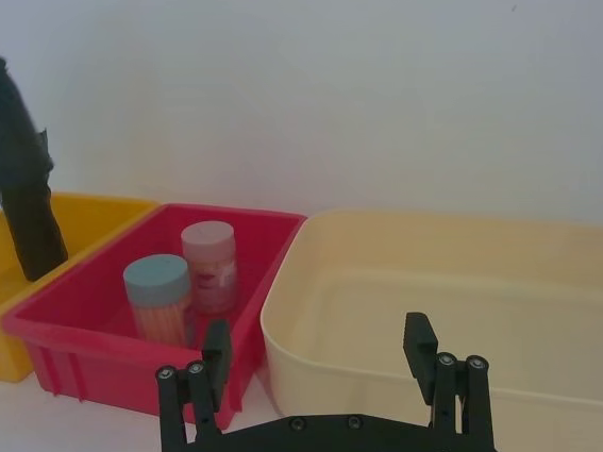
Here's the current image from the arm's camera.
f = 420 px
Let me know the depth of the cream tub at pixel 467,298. 43.1 cm
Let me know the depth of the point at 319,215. 44.9 cm
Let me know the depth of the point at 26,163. 37.8 cm
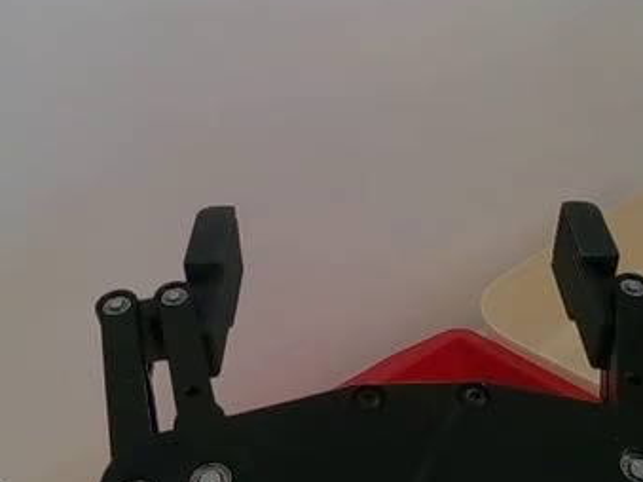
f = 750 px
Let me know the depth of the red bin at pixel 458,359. 49.0 cm
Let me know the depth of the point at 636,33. 61.8 cm
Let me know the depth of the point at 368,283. 53.0 cm
